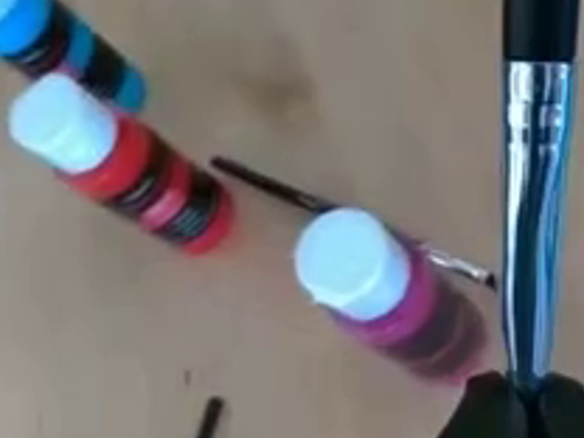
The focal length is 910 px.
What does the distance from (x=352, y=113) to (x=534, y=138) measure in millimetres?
293

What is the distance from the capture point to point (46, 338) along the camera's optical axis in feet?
1.345

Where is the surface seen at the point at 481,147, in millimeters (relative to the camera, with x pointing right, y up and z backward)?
(75, 28, -352)

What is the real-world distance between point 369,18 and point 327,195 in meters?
0.082

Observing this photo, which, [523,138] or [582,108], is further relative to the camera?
[582,108]

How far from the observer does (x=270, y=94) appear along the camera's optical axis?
0.405 meters

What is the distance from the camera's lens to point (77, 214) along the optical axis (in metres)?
0.427

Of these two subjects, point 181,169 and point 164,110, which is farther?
point 164,110

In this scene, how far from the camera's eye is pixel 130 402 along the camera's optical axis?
379 mm

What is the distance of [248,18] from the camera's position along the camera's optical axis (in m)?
0.426

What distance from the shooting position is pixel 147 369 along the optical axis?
0.382 m

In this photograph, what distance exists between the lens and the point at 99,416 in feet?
1.259

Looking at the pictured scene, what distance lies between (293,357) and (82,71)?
0.151m

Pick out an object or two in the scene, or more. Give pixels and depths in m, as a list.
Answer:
- thin brush [537, 46]: 0.091 m

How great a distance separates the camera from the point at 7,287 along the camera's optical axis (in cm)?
43.0

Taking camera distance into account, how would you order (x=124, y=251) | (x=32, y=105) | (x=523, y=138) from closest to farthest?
(x=523, y=138), (x=32, y=105), (x=124, y=251)

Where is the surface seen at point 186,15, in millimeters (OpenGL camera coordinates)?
(-46, 94, -442)

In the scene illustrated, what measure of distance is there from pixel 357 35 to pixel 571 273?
0.475 ft
